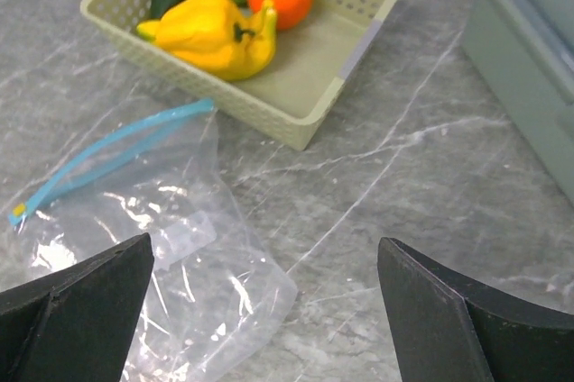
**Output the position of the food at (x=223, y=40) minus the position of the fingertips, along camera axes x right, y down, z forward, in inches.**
-2.0, -6.8, 9.3

